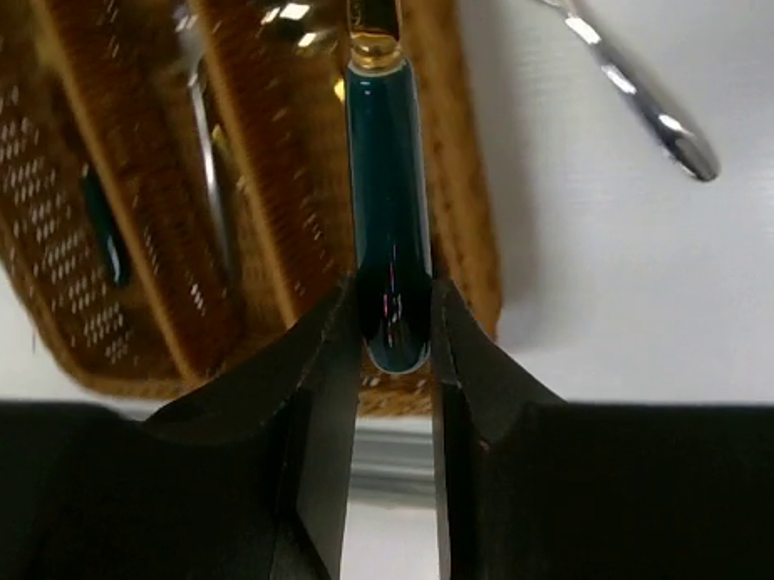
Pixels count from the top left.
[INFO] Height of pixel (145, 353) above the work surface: 1.3 in
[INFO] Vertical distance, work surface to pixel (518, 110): 0.0 in
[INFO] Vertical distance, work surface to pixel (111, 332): 1.0 in
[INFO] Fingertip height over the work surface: 7.5 in
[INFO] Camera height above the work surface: 12.1 in
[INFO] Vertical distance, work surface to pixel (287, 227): 1.8 in
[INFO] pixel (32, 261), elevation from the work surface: 1.9 in
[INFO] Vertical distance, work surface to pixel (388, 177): 7.8 in
